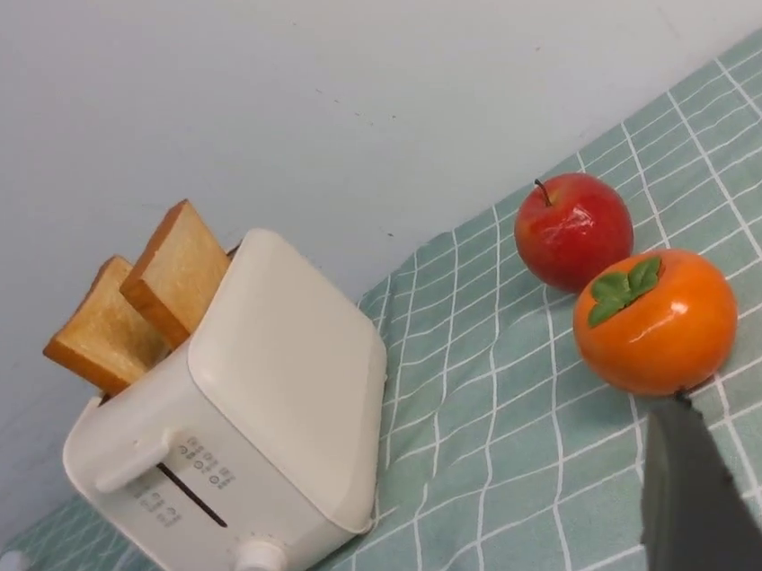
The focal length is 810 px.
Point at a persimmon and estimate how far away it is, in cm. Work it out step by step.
Location: (655, 325)
Opposite edges: (578, 348), (735, 300)
Size in pixels = √((735 - 578)² + (348 - 300)²) = 164 px
Real size ≈ 8.1 cm
Distance = focal length · real size / size in pixels = 810 · 8.1 / 164 = 40.0 cm
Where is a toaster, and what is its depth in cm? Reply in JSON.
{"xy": [250, 408], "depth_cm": 46.8}
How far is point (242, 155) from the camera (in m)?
0.824
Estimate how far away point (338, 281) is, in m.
0.889
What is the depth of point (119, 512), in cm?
48.1
